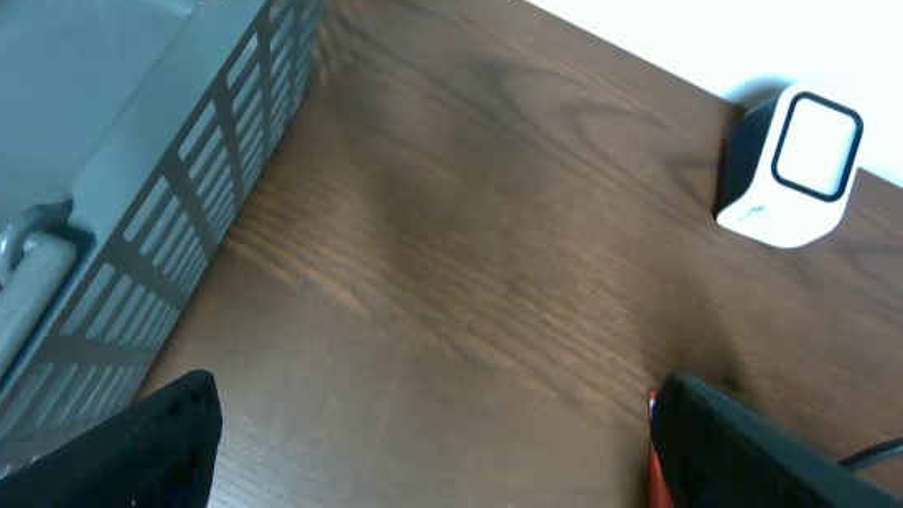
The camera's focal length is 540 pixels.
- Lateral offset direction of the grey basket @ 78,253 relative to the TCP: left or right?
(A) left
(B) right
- (A)
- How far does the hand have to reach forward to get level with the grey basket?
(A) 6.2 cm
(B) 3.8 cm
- (A)
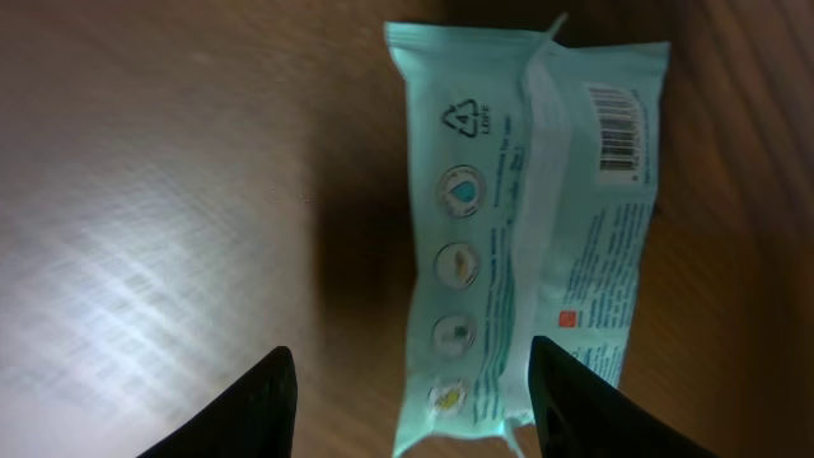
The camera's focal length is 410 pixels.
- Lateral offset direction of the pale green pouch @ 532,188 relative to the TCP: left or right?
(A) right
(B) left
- (A)
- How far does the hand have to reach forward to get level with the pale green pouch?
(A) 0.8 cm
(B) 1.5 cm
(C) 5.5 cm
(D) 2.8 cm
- (D)
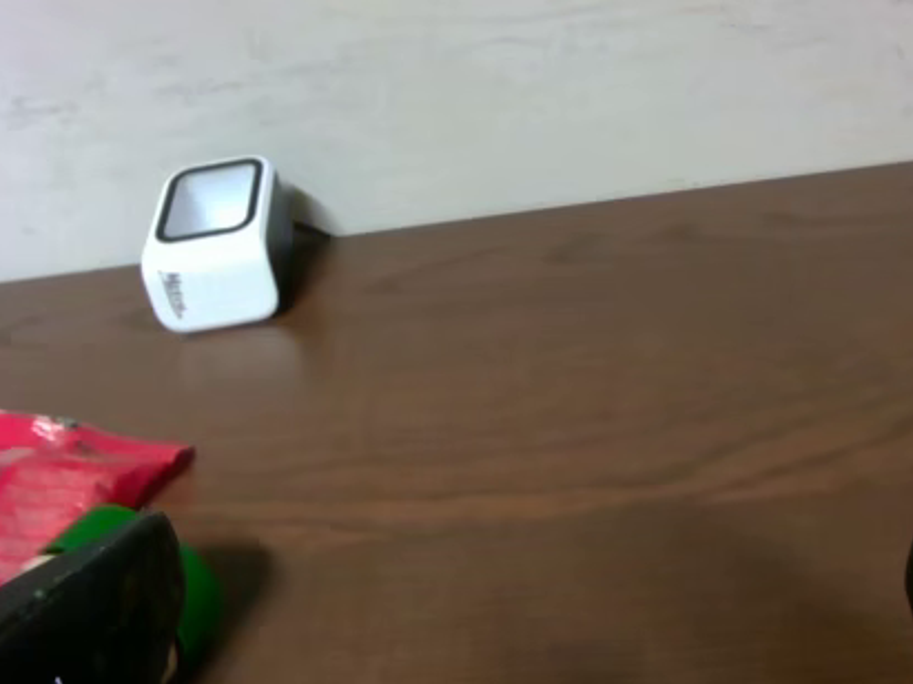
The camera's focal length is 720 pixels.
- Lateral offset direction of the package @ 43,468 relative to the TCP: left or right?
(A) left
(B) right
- (A)
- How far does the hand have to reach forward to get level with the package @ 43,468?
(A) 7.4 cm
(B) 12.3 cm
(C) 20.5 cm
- (C)
